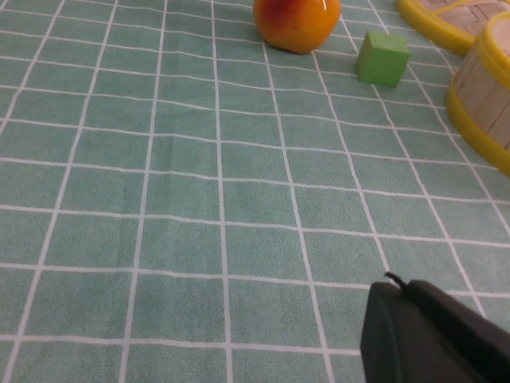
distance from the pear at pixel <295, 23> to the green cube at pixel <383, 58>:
8.7 cm
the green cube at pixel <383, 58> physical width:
4.4 cm
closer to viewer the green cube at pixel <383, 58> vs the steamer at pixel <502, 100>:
the steamer
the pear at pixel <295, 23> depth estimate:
42.9 cm
